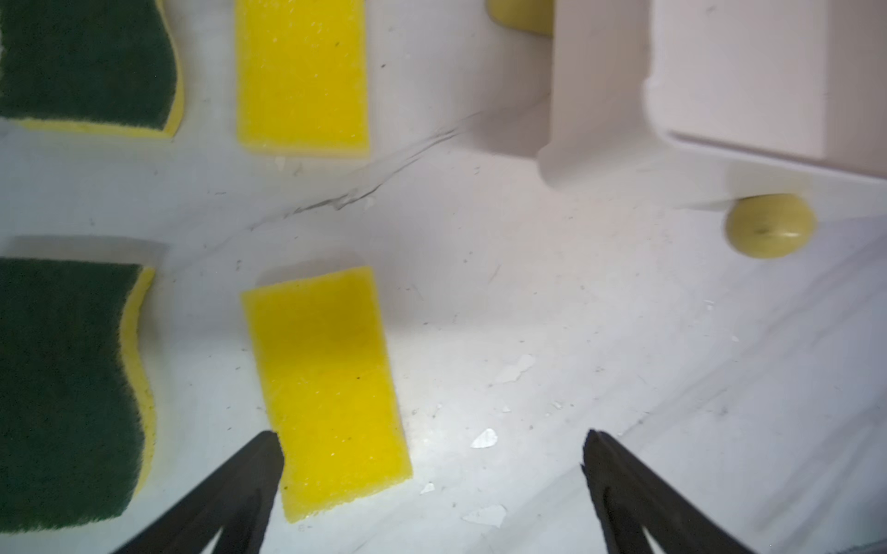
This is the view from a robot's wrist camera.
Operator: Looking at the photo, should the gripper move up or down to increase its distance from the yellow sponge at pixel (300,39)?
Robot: Down
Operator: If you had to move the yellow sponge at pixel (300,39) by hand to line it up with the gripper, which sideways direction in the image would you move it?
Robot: Right
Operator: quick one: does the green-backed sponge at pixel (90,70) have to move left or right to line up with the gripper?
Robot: Right
